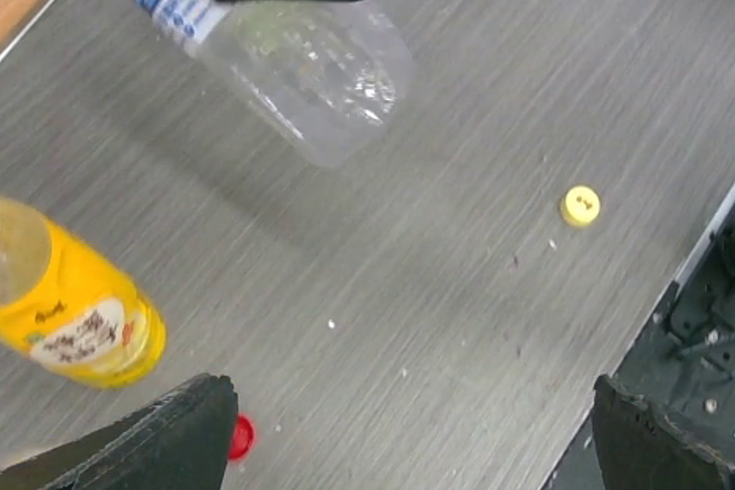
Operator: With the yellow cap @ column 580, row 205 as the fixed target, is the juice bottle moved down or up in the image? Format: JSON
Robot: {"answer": "up"}
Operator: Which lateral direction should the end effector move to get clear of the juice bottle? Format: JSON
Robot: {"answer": "right"}
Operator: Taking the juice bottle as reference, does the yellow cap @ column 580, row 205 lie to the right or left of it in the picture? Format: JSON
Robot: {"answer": "right"}
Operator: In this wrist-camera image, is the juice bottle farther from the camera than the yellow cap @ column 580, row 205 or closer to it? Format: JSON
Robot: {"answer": "closer"}
